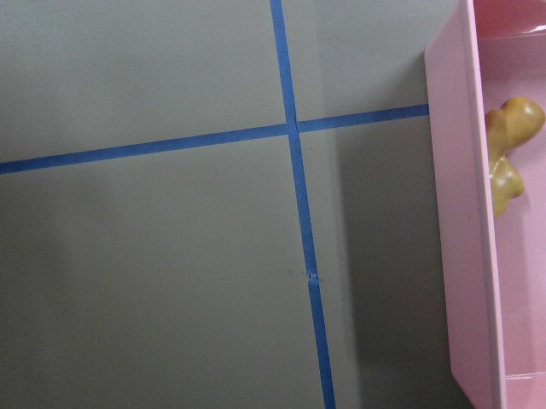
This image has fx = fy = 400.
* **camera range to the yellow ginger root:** 31.1 centimetres
